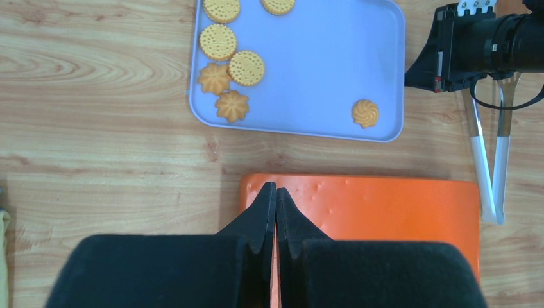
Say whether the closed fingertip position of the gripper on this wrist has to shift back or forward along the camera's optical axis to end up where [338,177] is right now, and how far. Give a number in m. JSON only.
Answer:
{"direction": "forward", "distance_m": 0.175}

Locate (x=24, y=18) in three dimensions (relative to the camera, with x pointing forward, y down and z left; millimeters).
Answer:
(318, -159, 293)

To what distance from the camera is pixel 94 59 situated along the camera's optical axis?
1.092ft

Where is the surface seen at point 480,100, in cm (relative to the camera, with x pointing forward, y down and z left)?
(46.8, -9.6, -34.9)

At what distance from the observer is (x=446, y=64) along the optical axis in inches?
12.83

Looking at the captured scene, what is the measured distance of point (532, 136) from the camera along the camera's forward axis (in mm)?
490

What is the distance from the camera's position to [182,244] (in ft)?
0.109

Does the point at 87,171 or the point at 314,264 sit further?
the point at 87,171

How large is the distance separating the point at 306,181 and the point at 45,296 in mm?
321

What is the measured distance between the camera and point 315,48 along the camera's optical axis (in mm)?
399

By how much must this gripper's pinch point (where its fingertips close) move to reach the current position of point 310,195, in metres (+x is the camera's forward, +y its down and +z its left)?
(0.166, 0.025, -0.039)

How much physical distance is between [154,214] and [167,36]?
0.226 meters

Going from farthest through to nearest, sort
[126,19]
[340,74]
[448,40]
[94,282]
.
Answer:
[340,74] > [126,19] > [448,40] > [94,282]

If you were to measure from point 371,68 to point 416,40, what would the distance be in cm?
10.2

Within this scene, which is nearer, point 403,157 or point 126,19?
point 126,19

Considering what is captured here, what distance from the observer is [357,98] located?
0.411 meters

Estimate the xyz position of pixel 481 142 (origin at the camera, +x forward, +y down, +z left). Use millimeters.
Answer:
(433, -22, -324)

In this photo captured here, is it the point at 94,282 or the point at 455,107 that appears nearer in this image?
the point at 94,282

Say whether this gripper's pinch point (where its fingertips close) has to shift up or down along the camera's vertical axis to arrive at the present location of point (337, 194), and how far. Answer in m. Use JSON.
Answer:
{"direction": "down", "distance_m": 0.025}

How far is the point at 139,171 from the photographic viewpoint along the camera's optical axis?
0.338 m

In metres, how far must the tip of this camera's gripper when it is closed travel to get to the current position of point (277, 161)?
0.230

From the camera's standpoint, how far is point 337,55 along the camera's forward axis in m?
0.406

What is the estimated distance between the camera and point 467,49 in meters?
0.309

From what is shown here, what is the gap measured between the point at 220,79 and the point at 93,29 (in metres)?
0.161

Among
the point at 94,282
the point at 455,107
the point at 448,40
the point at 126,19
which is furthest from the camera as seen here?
the point at 455,107

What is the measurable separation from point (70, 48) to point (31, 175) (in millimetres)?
155

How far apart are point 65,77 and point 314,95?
0.312 m
